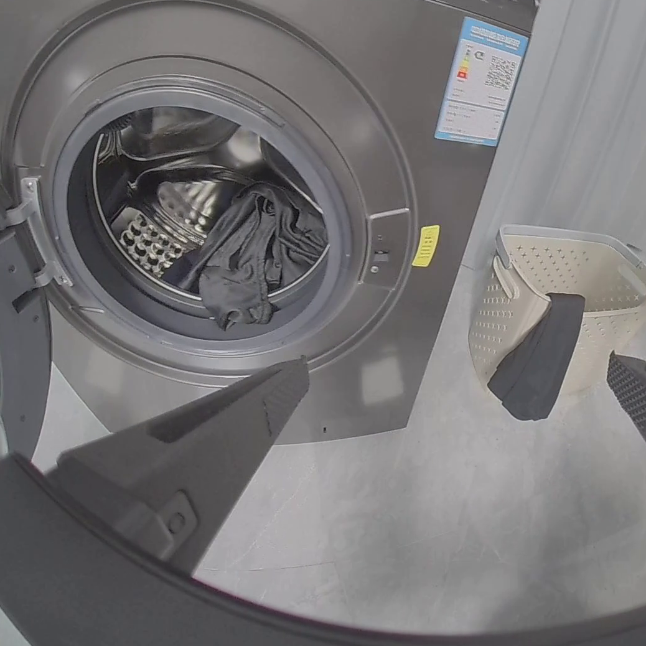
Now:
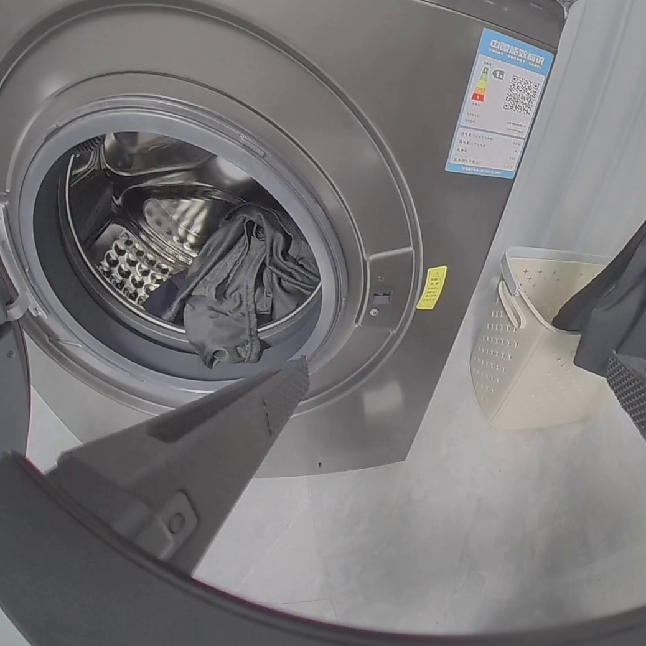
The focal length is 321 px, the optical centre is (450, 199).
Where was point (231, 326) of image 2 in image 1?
[243, 291]
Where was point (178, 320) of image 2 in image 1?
[194, 288]
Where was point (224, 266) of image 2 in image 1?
[237, 239]
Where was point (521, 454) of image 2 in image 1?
[517, 423]
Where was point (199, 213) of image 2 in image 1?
[209, 197]
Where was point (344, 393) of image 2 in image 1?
[346, 352]
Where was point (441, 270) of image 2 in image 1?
[434, 229]
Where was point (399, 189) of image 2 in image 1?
[397, 155]
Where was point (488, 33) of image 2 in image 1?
[470, 21]
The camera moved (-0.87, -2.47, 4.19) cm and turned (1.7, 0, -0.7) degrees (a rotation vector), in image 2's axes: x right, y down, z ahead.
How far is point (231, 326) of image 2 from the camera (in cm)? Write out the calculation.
Match in image 1: (243, 291)
Lens distortion: too large to triangulate
Estimated depth ≈ 33.8 cm
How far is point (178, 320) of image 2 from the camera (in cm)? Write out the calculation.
Match in image 1: (194, 288)
Lens distortion: too large to triangulate
Estimated depth ≈ 33.0 cm
